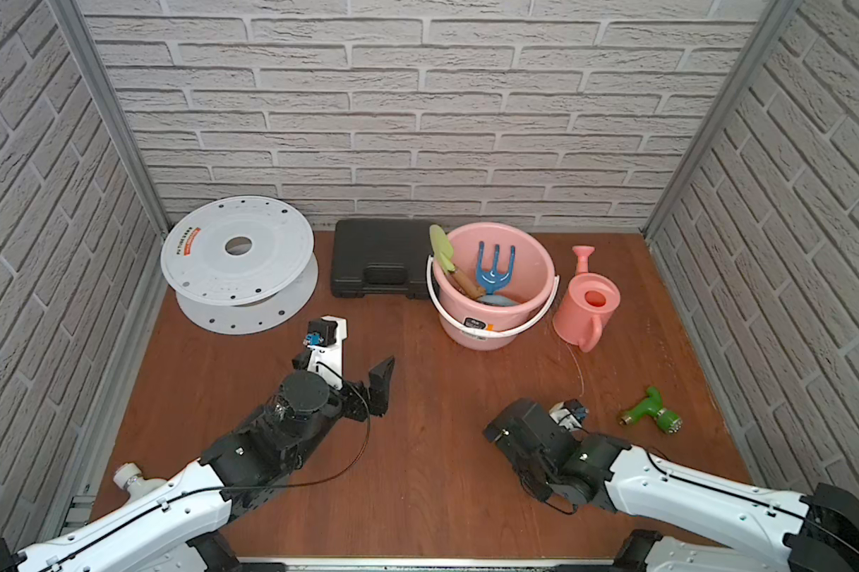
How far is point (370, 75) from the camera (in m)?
0.97
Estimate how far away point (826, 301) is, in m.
0.77
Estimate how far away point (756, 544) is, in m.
0.47
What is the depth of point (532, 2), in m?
0.86
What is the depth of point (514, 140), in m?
1.08
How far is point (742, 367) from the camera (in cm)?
95.5
